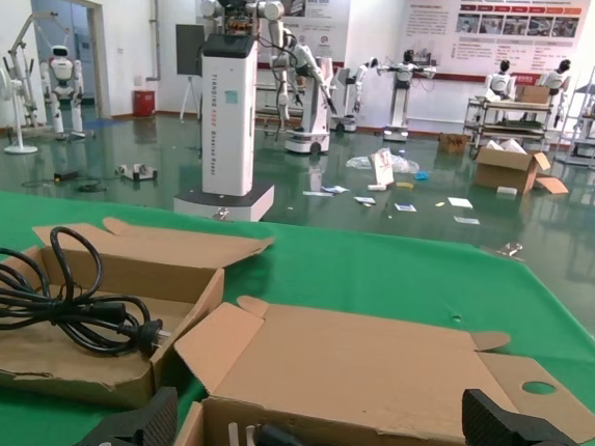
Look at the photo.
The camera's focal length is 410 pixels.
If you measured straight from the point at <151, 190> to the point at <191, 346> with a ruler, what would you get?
approx. 367.3 cm
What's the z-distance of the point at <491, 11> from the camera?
approx. 592.0 cm
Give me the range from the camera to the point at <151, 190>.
approx. 374.7 cm
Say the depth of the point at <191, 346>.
approx. 32.5 cm
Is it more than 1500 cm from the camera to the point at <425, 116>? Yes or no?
no
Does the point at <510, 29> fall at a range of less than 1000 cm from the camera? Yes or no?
yes
